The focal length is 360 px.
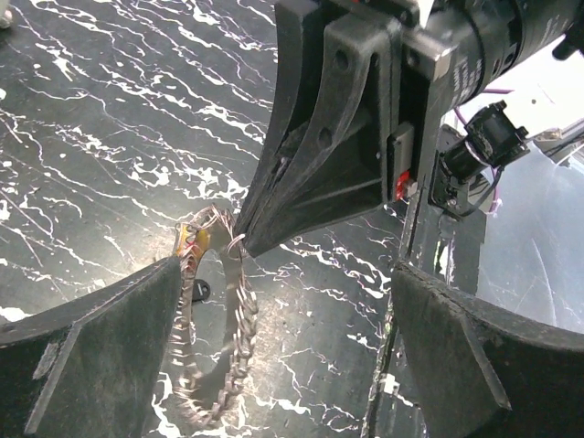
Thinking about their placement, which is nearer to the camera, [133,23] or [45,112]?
[45,112]

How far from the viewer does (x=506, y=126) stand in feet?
1.621

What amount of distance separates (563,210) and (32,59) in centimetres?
91.9

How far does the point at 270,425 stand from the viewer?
33.8cm

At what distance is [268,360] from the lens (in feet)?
1.195

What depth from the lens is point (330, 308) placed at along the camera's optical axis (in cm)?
41.9

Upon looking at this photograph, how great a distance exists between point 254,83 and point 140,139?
7.89 inches

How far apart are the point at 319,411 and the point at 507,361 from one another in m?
0.340

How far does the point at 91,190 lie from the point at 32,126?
0.096 m

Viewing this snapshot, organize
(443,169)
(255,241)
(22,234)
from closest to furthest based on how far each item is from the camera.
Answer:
(255,241) < (22,234) < (443,169)

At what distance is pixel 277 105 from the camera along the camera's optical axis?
17.1cm

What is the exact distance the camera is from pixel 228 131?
473mm

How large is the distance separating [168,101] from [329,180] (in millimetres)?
353

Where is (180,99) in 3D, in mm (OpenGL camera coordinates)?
(-146, 157, -466)

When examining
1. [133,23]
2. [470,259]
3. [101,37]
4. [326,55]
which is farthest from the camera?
[470,259]

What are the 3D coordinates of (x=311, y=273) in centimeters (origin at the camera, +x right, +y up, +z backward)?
(2.3, -6.6, -42.9)

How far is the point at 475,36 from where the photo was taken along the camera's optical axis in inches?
6.10

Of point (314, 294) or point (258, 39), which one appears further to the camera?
point (258, 39)

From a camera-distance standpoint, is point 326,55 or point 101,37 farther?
point 101,37

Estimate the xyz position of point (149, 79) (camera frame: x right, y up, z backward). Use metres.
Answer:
(-0.185, 0.182, -0.461)

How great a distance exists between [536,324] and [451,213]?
52.8 centimetres

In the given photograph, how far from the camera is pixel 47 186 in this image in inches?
13.85

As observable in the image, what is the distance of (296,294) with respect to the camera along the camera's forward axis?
409 mm
